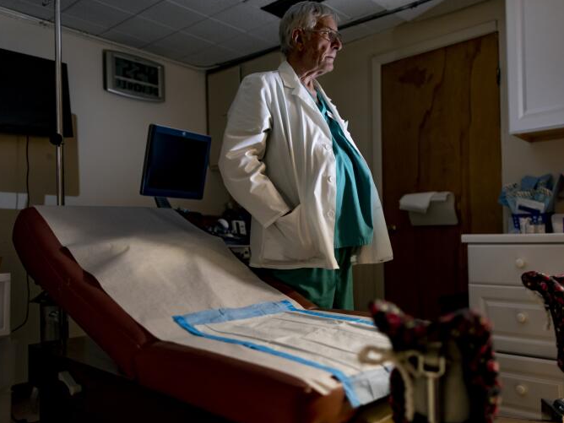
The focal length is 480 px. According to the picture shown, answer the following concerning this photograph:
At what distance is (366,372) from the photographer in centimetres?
85

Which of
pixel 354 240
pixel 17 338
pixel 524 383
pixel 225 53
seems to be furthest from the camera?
pixel 225 53

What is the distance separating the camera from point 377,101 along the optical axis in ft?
9.93

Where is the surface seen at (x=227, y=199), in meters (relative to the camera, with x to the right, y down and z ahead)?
(-0.43, -0.09, 3.84)

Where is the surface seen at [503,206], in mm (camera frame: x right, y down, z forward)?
(1160, -26, 2472)

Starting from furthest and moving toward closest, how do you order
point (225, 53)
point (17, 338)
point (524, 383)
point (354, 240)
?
point (225, 53) → point (17, 338) → point (524, 383) → point (354, 240)

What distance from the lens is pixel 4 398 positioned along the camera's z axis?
5.49ft

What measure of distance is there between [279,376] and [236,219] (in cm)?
134

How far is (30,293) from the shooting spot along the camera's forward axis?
2.72 m

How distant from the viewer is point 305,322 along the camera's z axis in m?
1.17

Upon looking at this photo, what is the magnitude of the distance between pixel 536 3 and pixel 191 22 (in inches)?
74.9

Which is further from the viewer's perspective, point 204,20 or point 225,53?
point 225,53

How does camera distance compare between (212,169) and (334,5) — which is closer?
(334,5)

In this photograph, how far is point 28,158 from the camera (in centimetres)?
282

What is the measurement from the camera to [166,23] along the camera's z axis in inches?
117

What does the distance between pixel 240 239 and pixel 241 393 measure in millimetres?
1076

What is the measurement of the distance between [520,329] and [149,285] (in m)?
1.43

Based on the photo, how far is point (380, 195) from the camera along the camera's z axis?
2998 mm

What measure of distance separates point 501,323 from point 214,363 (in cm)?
145

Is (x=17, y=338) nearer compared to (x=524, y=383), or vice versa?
(x=524, y=383)

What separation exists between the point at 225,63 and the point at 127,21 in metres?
0.89

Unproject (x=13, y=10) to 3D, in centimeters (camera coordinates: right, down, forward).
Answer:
(-153, -114, 278)

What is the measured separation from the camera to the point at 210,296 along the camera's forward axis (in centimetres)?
132
